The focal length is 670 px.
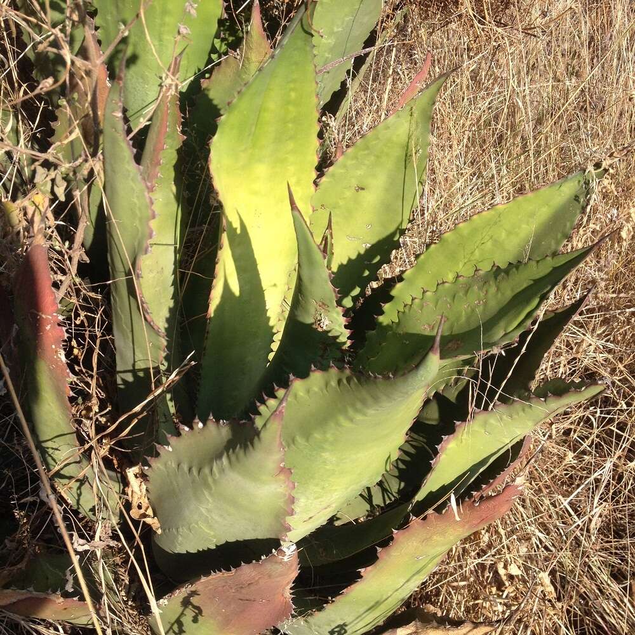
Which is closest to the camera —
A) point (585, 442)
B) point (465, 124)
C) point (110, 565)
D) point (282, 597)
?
point (282, 597)

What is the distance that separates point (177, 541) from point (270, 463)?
0.34m

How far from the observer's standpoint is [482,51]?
8.59ft

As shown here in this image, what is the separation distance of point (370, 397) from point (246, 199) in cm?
47

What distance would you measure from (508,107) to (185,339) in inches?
68.3

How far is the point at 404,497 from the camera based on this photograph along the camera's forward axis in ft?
4.06

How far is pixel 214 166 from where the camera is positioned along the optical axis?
103 cm

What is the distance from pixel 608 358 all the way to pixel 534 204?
1095 millimetres

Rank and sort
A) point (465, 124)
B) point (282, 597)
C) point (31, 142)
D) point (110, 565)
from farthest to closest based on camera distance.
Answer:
point (465, 124)
point (31, 142)
point (110, 565)
point (282, 597)

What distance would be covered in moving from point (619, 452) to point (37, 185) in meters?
1.55

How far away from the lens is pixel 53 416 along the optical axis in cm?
110

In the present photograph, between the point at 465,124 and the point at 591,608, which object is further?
the point at 465,124

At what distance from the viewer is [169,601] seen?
100 cm

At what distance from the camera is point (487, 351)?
3.05ft

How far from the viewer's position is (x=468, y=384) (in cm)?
124

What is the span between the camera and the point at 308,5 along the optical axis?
0.86 m

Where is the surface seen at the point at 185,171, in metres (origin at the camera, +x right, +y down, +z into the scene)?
(-0.24, -0.26, 1.20)

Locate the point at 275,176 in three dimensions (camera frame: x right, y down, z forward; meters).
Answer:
(-0.07, -0.24, 1.12)

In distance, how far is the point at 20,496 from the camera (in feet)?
4.42

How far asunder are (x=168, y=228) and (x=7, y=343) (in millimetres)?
323

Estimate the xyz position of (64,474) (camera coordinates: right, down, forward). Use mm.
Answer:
(-444, 276, 1166)

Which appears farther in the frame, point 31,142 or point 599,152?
point 599,152

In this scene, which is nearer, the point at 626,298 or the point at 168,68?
the point at 168,68
